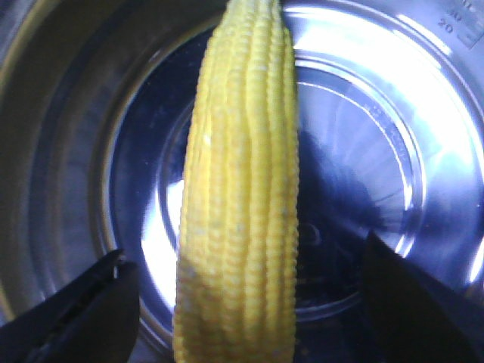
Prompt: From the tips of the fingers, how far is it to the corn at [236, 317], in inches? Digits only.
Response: 0.5

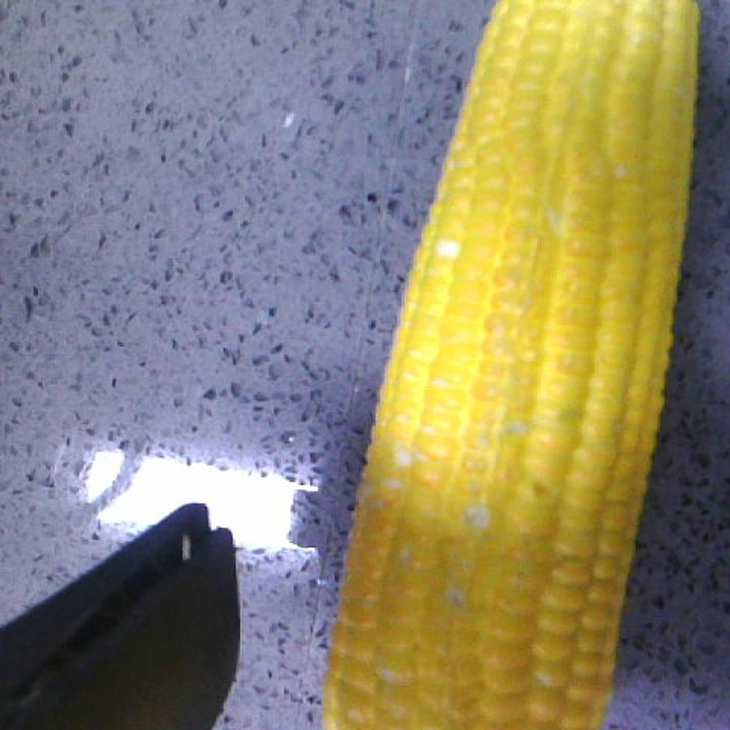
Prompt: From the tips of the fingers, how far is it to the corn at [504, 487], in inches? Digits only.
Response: 0.4

